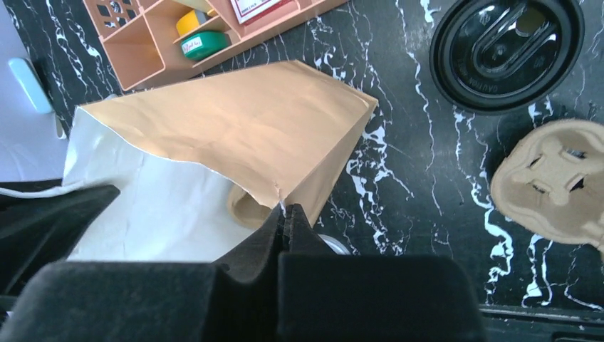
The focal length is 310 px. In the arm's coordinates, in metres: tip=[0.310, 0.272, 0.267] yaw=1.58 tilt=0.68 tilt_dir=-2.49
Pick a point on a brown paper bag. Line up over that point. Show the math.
Brown paper bag: at (265, 122)
Going straight down, the gripper lands at: (308, 191)
Error right in the picture ~ -0.040 m
Error up in the picture ~ 0.031 m
Picture right, in the arm's axes = (cos(yaw), sin(yaw)) = (cos(1.58), sin(1.58)) = (-0.009, 1.000)
Picture up, in the arm's axes = (-sin(yaw), cos(yaw)) = (-1.000, -0.009)
Move = error right * picture right + error up * picture up = -0.040 * (-0.009, 1.000) + 0.031 * (-1.000, -0.009) = (-0.031, -0.040) m
Goal = tip + move = (0.310, 0.272) + (-0.031, -0.040) = (0.279, 0.232) m
Distance to move = sqrt((-0.031)**2 + (-0.040)**2) = 0.051 m
Lined up already (within 0.02 m)? 0.051 >= 0.02, so no
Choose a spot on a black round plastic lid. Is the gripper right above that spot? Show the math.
Black round plastic lid: at (506, 43)
Going straight down, the gripper lands at: (308, 191)
Error right in the picture ~ 0.094 m
Error up in the picture ~ 0.080 m
Picture right, in the arm's axes = (cos(yaw), sin(yaw)) = (cos(1.58), sin(1.58)) = (-0.009, 1.000)
Picture up, in the arm's axes = (-sin(yaw), cos(yaw)) = (-1.000, -0.009)
Move = error right * picture right + error up * picture up = 0.094 * (-0.009, 1.000) + 0.080 * (-1.000, -0.009) = (-0.081, 0.093) m
Goal = tip + move = (0.310, 0.272) + (-0.081, 0.093) = (0.229, 0.365) m
Distance to move = sqrt((-0.081)**2 + 0.093**2) = 0.123 m
Lined up (within 0.02 m)? 0.123 >= 0.02, so no
